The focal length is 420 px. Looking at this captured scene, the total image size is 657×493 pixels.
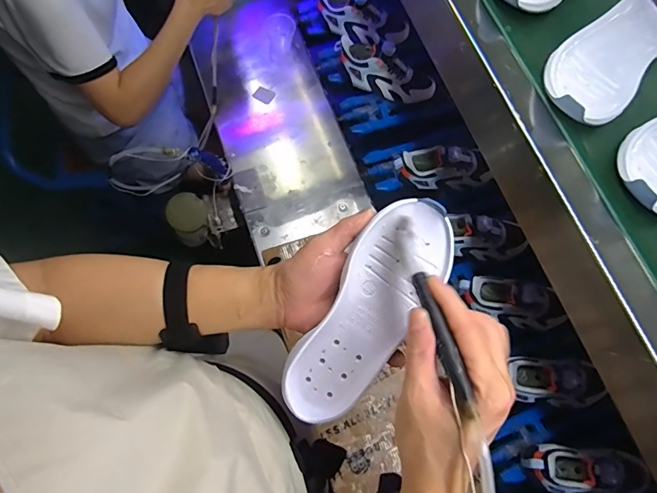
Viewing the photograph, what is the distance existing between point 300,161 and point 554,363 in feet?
1.817

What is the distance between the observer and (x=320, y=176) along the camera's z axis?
789mm

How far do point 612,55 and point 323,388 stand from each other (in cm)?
43.1

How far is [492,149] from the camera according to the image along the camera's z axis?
828mm

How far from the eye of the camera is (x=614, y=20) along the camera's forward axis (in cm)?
42.6

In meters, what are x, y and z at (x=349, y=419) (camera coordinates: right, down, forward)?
(0.033, 0.270, 0.657)

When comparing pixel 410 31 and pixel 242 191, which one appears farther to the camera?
pixel 410 31

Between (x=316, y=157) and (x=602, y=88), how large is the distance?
0.488m

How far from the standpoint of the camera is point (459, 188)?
2.660 ft

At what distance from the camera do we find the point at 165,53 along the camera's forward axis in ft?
2.266

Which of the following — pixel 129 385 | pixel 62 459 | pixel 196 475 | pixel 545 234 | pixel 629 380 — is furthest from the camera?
pixel 545 234

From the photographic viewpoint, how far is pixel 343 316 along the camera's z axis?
1.230 ft

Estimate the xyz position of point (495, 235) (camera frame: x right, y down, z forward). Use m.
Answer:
(0.294, -0.019, 0.742)

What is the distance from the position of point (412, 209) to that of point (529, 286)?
42.8 cm

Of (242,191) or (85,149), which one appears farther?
(85,149)

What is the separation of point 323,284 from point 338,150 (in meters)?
0.480

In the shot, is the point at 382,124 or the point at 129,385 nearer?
the point at 129,385

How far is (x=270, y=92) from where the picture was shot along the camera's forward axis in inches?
32.07

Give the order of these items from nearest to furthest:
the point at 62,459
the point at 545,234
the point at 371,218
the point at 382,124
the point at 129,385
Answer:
the point at 62,459 → the point at 129,385 → the point at 371,218 → the point at 545,234 → the point at 382,124

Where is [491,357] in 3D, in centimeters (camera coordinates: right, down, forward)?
(10.8, 7.4, 28.0)

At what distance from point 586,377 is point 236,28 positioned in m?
0.927

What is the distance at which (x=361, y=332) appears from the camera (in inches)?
14.87

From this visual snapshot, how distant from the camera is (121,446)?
0.218 meters
